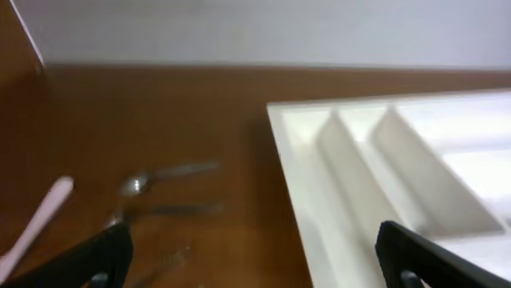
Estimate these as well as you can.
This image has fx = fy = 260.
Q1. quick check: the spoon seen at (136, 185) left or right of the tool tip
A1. left

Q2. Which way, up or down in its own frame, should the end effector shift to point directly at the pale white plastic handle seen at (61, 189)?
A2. down

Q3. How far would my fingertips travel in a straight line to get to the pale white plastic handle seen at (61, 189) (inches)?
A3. about 12.3 in

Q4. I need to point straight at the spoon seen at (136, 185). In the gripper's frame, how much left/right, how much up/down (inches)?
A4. left 5.6 in / down 4.2 in

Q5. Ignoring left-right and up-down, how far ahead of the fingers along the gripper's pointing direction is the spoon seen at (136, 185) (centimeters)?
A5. about 18.4 cm

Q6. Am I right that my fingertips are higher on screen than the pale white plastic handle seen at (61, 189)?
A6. no

